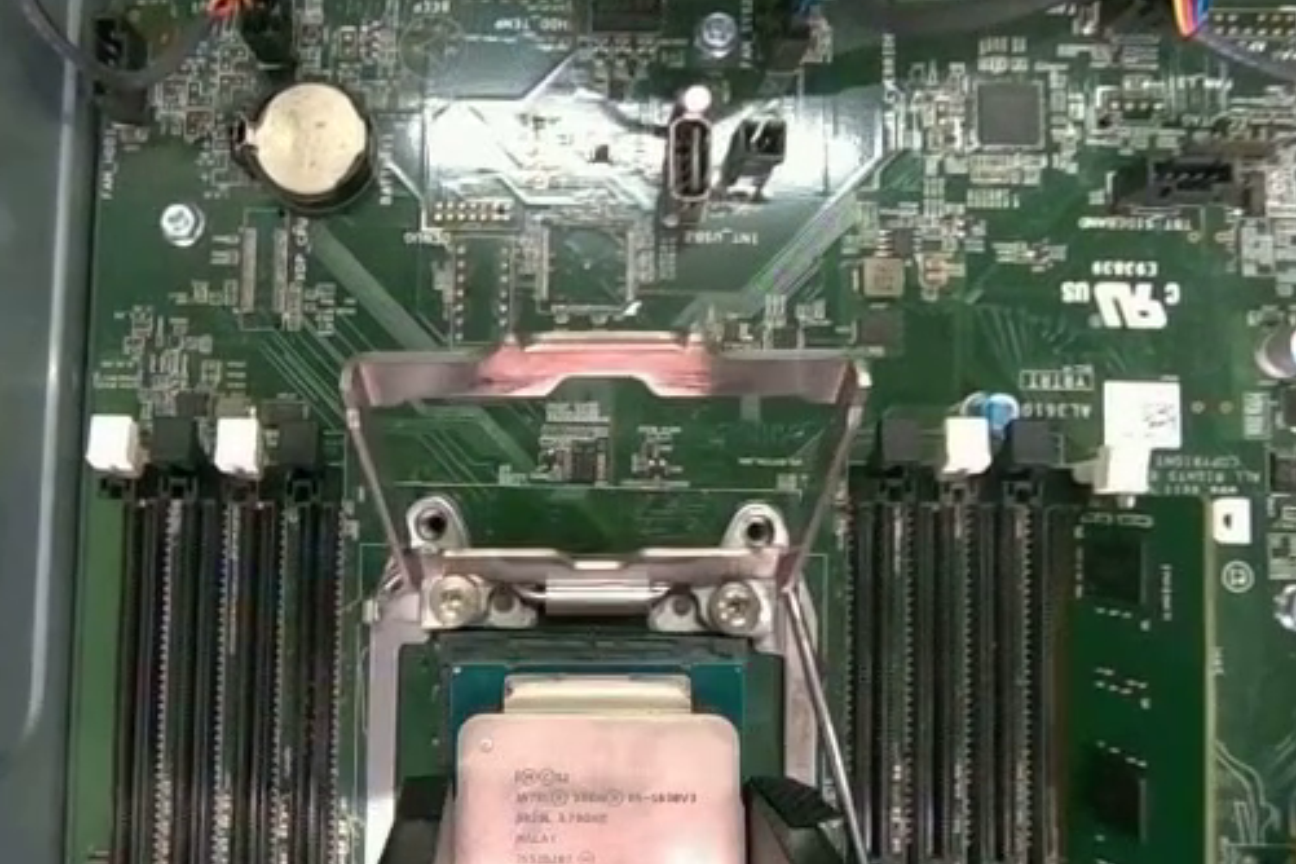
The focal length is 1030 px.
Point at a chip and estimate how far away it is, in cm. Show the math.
Pixel: (1007, 104)
Endpoints: (976, 113), (1043, 113)
Size in pixels = 1043 − 976 = 67 px
Actual size ≈ 1.2 cm
Depth = focal length × actual size / size in pixels = 1030 × 1.2 / 67 = 18.4 cm
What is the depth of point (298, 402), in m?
0.180
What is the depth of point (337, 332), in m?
0.180
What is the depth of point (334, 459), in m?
0.178
